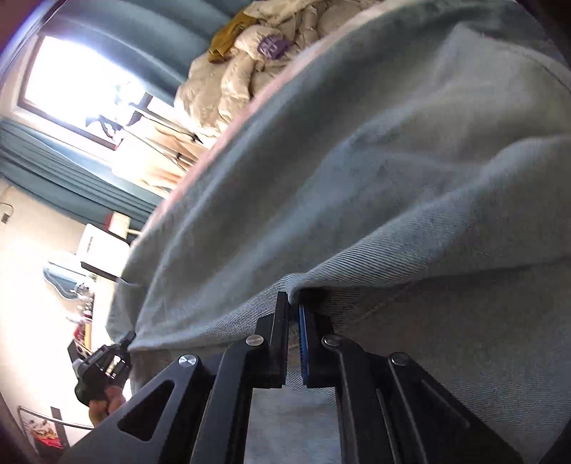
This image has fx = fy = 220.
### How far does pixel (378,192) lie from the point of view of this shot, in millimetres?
116 millimetres.

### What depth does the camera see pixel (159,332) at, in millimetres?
230 millimetres.

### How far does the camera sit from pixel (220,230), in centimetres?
20.4 centimetres.

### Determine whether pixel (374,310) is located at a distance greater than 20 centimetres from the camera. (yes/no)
No.

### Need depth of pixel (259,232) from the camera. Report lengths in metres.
0.178 metres.

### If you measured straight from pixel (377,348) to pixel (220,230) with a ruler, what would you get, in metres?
0.168 metres.

